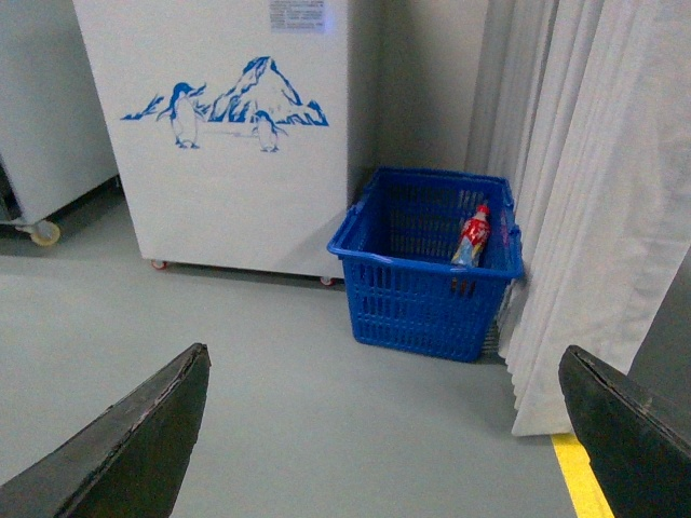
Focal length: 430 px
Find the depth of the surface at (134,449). around 7.1 centimeters
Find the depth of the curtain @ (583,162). around 49.3 centimeters
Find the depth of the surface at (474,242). around 87.6 centimeters
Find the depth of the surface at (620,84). around 42.4 centimeters
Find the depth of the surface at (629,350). around 54.1 centimeters
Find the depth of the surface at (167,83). around 78.4 centimeters
